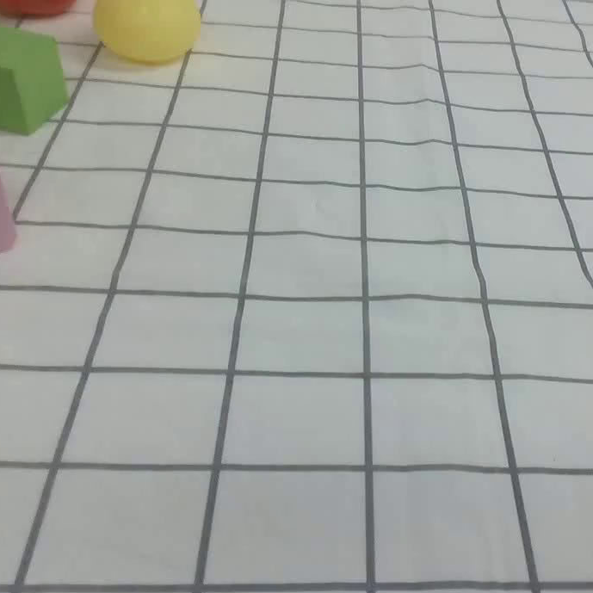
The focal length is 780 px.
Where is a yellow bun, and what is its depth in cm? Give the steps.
Location: (148, 27)
Opposite edges: (95, 32), (200, 32)
Span in the image = 200 - 95 = 105 px
Physical span: about 5.6 cm
Depth = focal length * physical span / span in the image = 780 * 5.6 / 105 = 41.6 cm
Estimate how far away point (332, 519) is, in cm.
24.9
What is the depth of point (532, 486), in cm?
26.5
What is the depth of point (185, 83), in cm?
43.3
